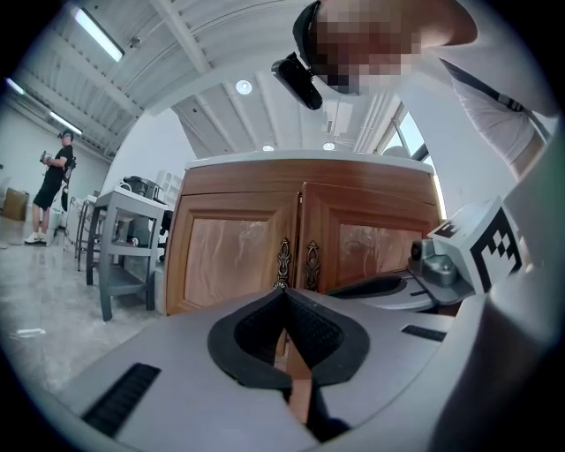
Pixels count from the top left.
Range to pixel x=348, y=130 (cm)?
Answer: Roughly 492.9 cm from the viewpoint.
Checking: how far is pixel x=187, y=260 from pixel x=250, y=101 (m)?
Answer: roughly 7.268 m
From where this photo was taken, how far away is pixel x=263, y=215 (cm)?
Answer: About 22.6 cm from the camera.
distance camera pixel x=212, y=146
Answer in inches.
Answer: Maybe 285.9 in.
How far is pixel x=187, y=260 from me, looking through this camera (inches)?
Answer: It's roughly 9.3 in from the lens.
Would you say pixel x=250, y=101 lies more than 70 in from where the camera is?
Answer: Yes
